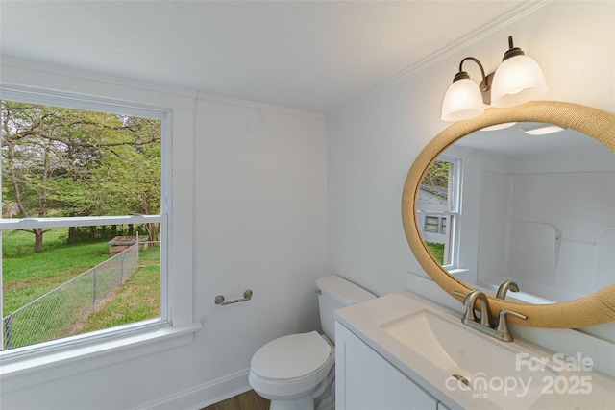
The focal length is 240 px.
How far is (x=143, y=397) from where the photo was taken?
1.48 m

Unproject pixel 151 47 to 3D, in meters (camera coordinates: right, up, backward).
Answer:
(-0.72, 0.73, -1.11)

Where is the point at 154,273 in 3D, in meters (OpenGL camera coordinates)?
(-1.02, -0.45, -1.59)

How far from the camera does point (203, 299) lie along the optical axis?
1633 mm

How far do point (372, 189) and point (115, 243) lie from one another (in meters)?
1.67

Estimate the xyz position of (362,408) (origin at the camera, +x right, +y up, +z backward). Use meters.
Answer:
(0.22, -0.82, -0.96)

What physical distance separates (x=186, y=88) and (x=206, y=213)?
82 cm

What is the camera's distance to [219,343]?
1692 millimetres

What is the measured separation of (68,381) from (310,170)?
77.1 inches

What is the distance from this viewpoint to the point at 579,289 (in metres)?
0.79

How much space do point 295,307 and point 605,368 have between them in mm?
1623

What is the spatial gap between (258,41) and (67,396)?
209 centimetres

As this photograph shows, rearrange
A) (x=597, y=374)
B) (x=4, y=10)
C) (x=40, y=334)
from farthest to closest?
1. (x=40, y=334)
2. (x=4, y=10)
3. (x=597, y=374)

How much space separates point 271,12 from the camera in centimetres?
90

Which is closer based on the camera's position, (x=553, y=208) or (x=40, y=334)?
(x=553, y=208)

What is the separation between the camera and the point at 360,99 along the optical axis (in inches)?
65.2

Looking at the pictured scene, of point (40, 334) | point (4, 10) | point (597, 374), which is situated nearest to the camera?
point (597, 374)

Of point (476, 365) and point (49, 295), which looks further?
point (49, 295)

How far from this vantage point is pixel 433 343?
1.06 m

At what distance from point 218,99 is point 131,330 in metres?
1.58

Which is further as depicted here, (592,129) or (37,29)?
(37,29)

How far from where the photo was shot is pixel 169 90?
4.93ft

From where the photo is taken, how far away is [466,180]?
1129mm
